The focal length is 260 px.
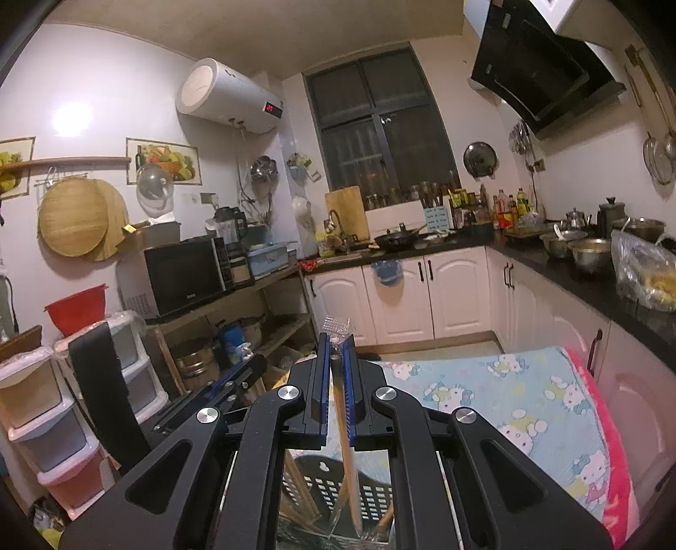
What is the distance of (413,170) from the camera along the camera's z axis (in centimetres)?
201.7

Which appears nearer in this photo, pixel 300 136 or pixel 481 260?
pixel 481 260

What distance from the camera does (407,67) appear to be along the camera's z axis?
1777 mm

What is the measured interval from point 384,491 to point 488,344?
1.581 m

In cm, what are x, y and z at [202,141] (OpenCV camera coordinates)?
(-92.6, -94.5, 145.5)

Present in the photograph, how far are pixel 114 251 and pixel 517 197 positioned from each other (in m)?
2.468

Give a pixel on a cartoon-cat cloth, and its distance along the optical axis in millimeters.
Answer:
[528,402], 354 millimeters

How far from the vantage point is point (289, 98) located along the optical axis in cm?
209.1

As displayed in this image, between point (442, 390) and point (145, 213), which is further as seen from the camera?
point (145, 213)

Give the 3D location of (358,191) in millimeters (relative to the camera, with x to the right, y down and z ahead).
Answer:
(188, -726, 2110)

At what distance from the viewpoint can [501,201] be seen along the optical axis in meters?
1.444

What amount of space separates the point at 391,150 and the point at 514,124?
1.119 meters

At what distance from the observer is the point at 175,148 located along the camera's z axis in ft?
4.078

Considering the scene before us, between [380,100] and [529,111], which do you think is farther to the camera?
[380,100]

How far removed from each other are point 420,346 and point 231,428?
1.772 meters

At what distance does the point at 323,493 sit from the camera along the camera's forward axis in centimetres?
24.1

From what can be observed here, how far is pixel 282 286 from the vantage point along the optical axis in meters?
1.874

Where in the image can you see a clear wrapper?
(337, 327)

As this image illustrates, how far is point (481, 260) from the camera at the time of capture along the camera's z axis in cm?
141.8
